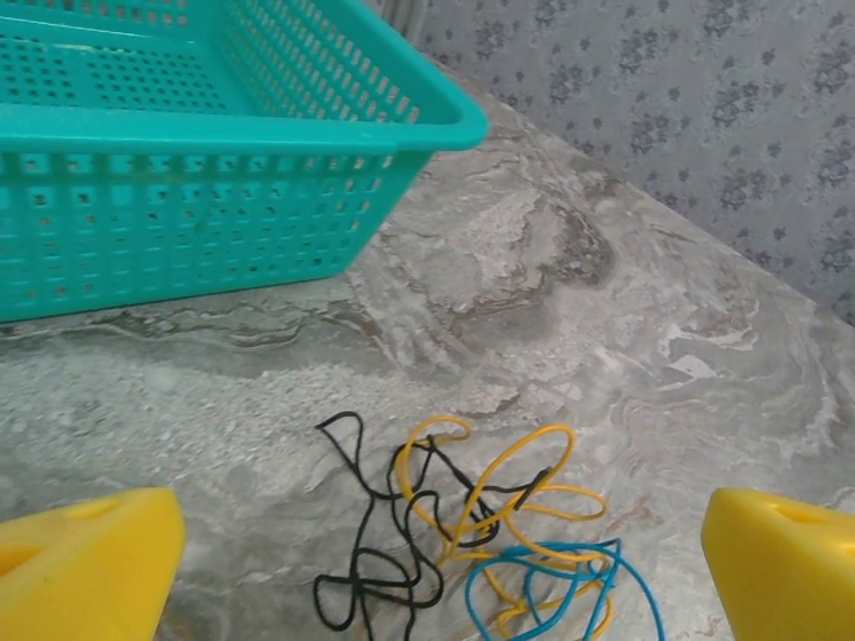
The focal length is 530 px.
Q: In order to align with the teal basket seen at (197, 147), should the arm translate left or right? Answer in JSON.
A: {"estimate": "left"}
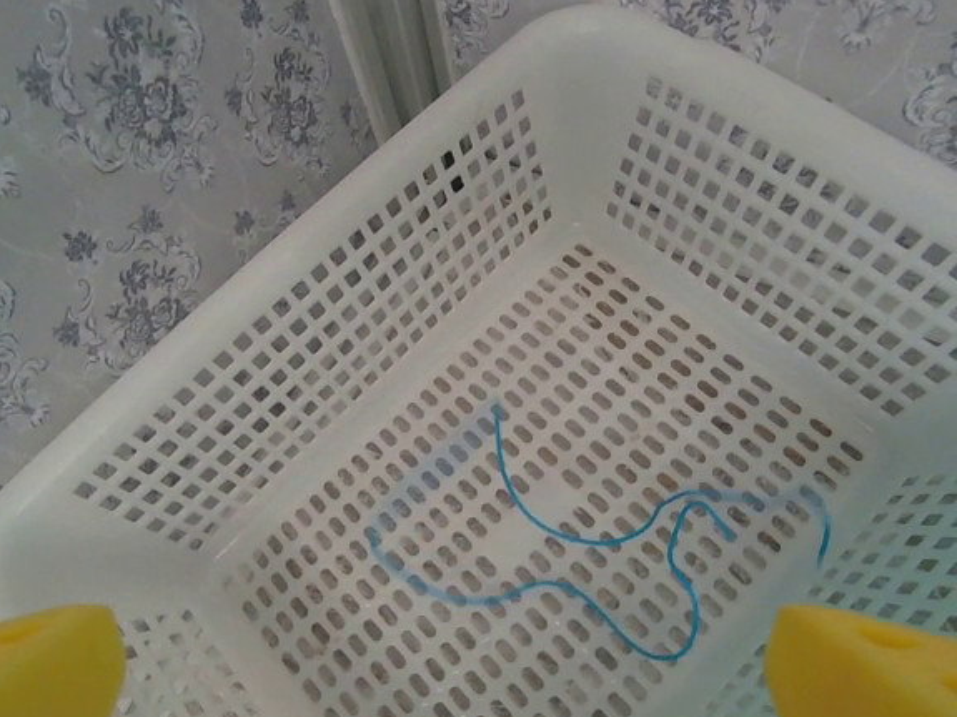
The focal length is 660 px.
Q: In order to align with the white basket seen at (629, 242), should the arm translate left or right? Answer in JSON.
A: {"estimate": "right"}
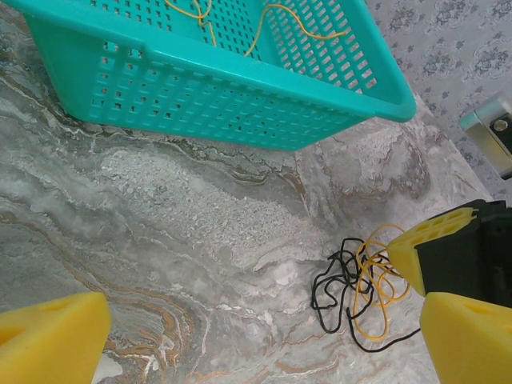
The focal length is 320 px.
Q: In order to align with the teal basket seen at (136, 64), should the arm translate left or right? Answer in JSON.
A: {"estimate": "left"}
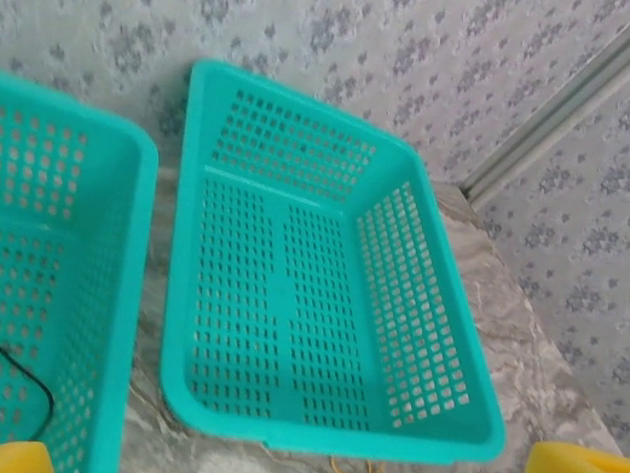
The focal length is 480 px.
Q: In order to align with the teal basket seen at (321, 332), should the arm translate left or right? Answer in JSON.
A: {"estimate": "right"}
